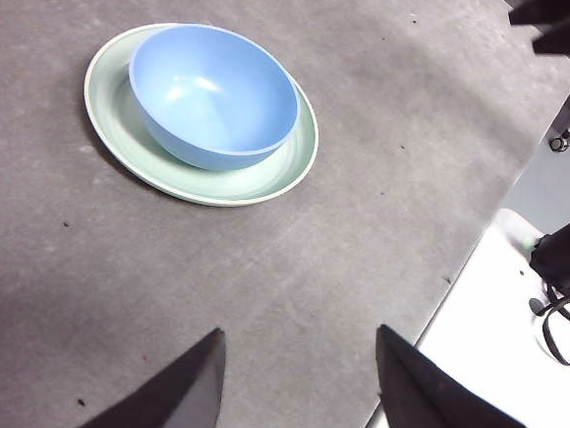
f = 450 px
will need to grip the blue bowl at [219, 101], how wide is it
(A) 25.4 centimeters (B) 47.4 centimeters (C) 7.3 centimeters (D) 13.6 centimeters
D
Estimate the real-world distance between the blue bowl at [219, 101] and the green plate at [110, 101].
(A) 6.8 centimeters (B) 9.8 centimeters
B
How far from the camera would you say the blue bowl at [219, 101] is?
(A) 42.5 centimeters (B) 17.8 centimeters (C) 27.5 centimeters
A
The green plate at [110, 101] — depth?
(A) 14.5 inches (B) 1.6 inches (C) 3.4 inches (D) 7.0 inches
A
